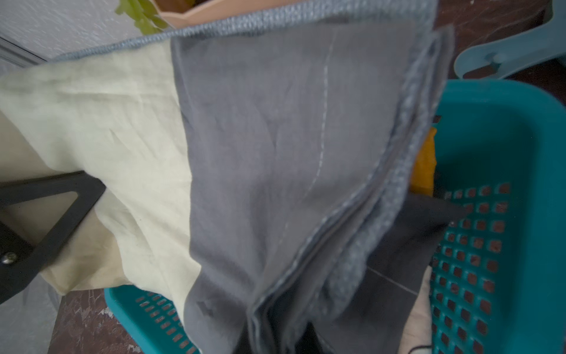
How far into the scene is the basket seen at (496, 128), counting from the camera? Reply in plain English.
5.0 inches or so.
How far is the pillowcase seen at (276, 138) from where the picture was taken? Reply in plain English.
3.1 inches or so.
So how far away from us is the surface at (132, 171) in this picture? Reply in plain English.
5.2 inches or so.
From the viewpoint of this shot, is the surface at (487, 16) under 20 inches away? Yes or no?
yes
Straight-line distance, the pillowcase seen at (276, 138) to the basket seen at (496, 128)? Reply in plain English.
About 5.8 inches.
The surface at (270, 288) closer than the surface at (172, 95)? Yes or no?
yes
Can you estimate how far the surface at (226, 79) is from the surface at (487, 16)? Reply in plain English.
Looks like 12.0 inches.
